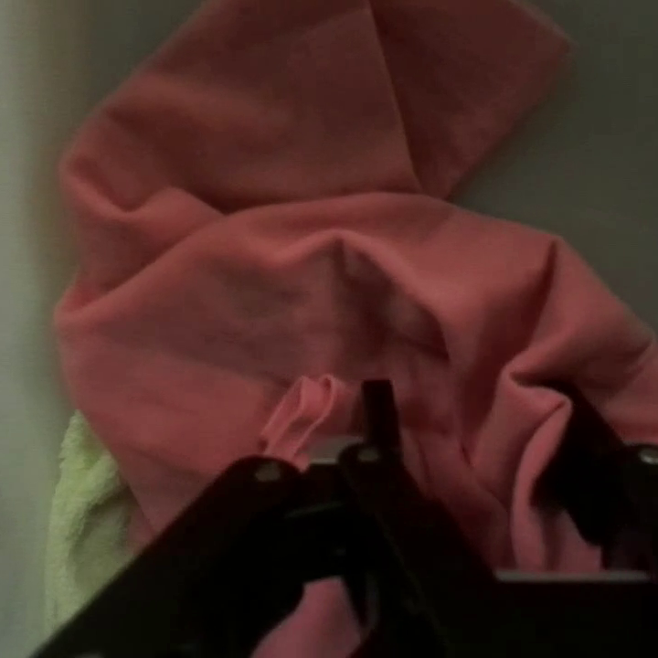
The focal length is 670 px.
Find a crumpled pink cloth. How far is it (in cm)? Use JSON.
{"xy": [272, 284], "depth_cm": 15.5}
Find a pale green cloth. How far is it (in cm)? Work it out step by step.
Location: (85, 520)
Edges: (49, 521), (130, 525)
Apparent span = √((130 - 49)² + (525 - 521)²) = 81 px
Physical span ≈ 2.3 cm
Depth = focal length × physical span / apparent span = 670 × 2.3 / 81 = 19.0 cm
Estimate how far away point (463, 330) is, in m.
0.148
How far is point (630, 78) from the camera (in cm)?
14.9
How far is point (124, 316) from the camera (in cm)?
15.9
